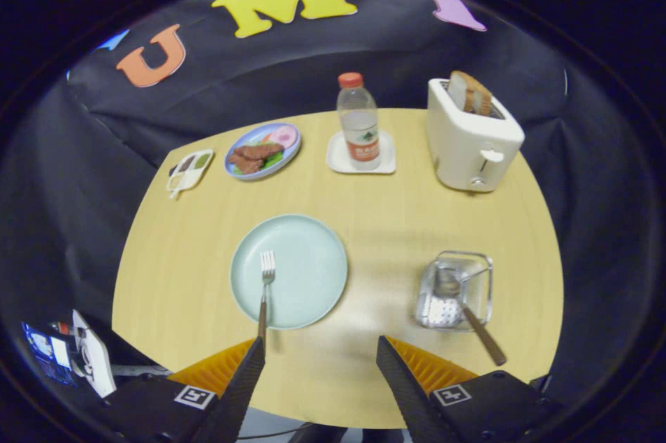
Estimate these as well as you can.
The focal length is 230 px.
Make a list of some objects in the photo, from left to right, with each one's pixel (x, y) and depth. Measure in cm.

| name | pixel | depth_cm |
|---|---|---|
| brown meat | [245, 166] | 45.7 |
| blue oval plate | [254, 136] | 52.1 |
| brown meat | [261, 152] | 45.9 |
| silver fork | [267, 259] | 37.0 |
| light blue plate | [311, 259] | 35.1 |
| white square plate | [337, 158] | 43.4 |
| plastic water bottle | [356, 108] | 25.6 |
| spoon with brown handle | [446, 284] | 27.4 |
| white toaster | [472, 152] | 24.0 |
| metal wire basket | [474, 270] | 27.3 |

